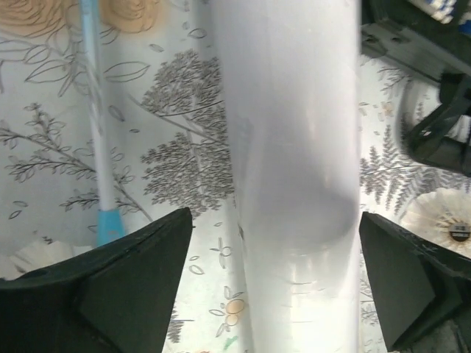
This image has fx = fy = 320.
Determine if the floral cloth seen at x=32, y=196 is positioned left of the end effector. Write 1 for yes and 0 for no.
1
